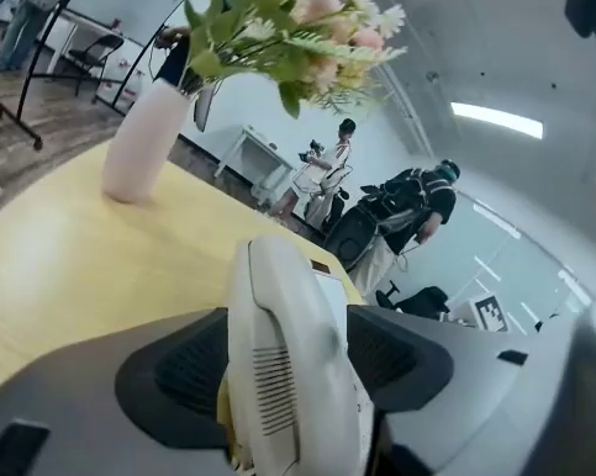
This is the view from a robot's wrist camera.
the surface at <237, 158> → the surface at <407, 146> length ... 3.5 m
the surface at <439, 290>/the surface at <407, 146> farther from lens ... The surface at <407, 146>
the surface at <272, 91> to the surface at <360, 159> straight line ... 2.0 m
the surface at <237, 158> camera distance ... 2.8 m
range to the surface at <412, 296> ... 2.6 m
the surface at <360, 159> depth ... 3.3 m
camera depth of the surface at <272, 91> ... 2.3 m
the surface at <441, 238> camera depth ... 2.7 m
